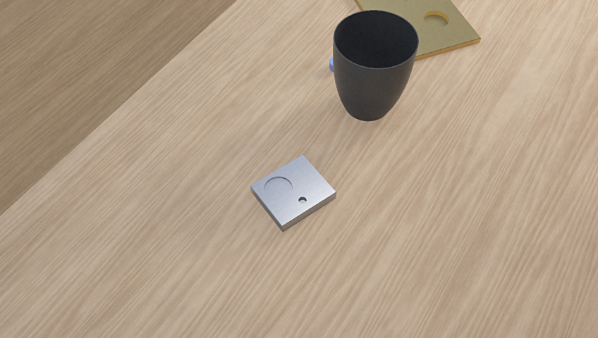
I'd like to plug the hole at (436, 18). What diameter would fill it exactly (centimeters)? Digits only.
3.4
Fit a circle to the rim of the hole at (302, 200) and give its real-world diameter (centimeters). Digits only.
0.9
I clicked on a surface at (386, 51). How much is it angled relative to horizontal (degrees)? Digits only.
83
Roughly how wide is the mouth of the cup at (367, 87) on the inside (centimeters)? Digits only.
8.9
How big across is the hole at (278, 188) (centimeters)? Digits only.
3.1
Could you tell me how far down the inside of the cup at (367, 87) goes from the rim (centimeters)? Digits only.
10.5
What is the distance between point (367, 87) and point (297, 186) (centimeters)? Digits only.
13.0
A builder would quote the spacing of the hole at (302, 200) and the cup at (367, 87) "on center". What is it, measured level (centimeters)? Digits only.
16.6
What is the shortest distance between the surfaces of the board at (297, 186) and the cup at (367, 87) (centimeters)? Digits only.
8.0
